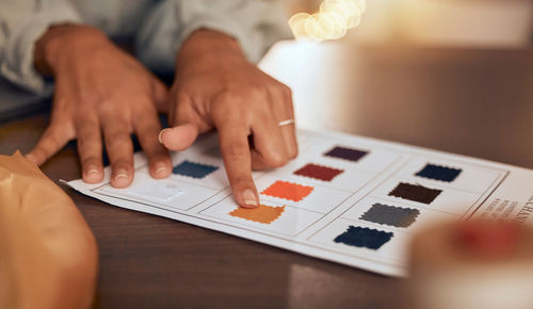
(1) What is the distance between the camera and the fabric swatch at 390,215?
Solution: about 0.591 m
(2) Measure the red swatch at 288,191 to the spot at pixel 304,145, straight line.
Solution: about 0.104 m
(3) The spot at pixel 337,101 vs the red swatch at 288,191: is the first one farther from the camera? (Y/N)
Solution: Y
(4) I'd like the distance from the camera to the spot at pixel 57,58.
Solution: about 0.794 m
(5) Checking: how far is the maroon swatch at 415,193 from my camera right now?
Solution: about 0.629 m
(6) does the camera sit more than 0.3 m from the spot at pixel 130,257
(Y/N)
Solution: Y
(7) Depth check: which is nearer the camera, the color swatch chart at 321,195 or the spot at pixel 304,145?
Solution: the color swatch chart at 321,195
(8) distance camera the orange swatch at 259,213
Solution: about 0.597 m
